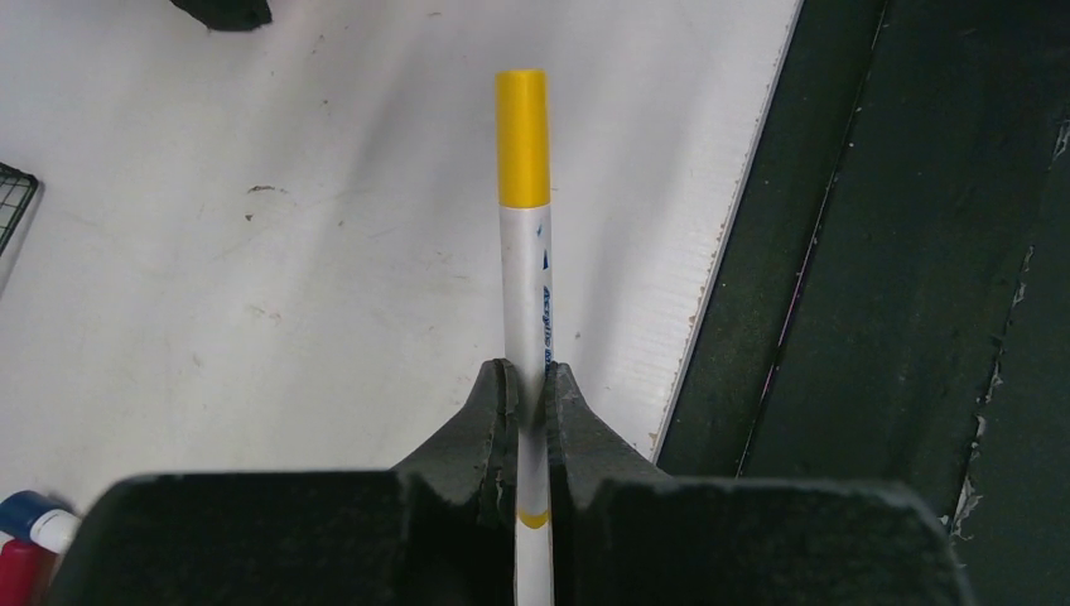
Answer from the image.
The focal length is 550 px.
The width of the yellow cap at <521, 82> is 0.5 inches.
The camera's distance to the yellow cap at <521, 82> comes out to 4.8 inches.
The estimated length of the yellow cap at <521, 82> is 1.2 inches.
